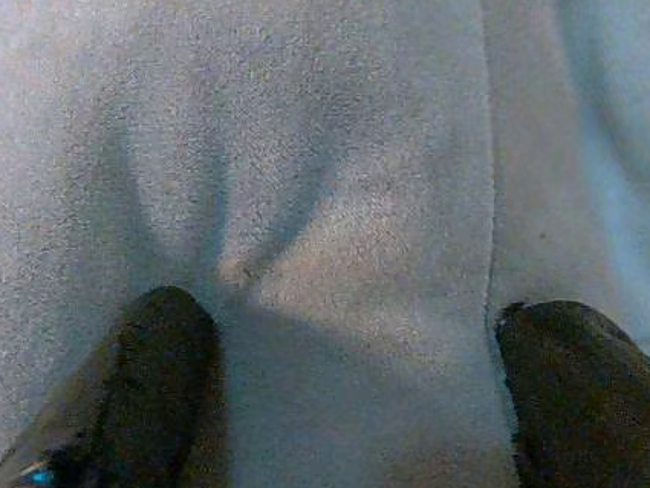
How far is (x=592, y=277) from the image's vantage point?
116 millimetres

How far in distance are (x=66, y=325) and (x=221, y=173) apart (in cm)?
3.4

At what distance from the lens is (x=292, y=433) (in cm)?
9.3

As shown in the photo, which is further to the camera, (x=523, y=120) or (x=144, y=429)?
(x=523, y=120)

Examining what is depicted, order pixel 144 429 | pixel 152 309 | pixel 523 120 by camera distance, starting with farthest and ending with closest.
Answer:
pixel 523 120 → pixel 152 309 → pixel 144 429

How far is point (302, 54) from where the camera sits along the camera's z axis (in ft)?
0.328

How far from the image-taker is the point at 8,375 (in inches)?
3.56

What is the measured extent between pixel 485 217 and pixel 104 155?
0.063 metres

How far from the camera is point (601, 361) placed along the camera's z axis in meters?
0.077

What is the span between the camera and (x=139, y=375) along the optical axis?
79 millimetres

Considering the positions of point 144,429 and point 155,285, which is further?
point 155,285

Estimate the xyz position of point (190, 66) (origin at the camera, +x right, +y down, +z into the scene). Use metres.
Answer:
(-0.022, -0.028, 0.101)

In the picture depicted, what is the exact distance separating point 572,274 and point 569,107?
35 mm

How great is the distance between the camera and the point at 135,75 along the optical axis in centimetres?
10.2

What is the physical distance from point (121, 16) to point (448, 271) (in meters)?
0.069

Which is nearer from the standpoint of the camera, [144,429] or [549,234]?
[144,429]

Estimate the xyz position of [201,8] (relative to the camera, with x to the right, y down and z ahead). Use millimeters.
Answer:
(-20, -38, 102)

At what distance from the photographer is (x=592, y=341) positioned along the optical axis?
8.1 cm

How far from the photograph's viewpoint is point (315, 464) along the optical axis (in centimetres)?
9.0

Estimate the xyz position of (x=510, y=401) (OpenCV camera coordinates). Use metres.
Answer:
(0.028, 0.024, 0.094)

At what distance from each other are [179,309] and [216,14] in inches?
1.88

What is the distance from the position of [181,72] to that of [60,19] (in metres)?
0.025

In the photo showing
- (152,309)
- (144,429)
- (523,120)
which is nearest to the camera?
(144,429)
